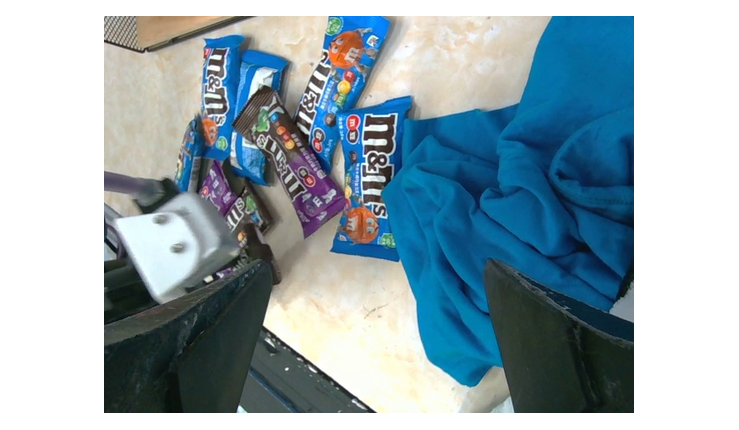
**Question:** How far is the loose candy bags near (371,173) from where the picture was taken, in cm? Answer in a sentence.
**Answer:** From where the picture was taken, the loose candy bags near (371,173) are about 28.7 centimetres away.

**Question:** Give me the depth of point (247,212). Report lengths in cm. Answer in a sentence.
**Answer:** Judging by eye, point (247,212) is 39.4 centimetres from the camera.

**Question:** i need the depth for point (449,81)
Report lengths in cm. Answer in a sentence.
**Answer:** The depth of point (449,81) is 26.9 centimetres.

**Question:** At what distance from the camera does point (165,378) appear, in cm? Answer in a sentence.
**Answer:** The camera is separated from point (165,378) by 7.8 centimetres.

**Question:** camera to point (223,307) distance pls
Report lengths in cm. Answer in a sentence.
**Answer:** Point (223,307) has a depth from the camera of 10.5 centimetres.

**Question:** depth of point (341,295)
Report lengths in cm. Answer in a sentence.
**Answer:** The distance between the lens and point (341,295) is 34.9 centimetres.

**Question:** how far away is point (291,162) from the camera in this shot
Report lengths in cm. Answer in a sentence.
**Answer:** Looking through the camera, point (291,162) is about 33.6 centimetres away.

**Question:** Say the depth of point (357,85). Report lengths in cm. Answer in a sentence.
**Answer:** Looking through the camera, point (357,85) is about 30.3 centimetres away.

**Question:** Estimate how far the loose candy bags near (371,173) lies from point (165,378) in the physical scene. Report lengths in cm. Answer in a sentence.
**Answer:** The real-world distance between point (165,378) and the loose candy bags near (371,173) is approximately 22.5 centimetres.

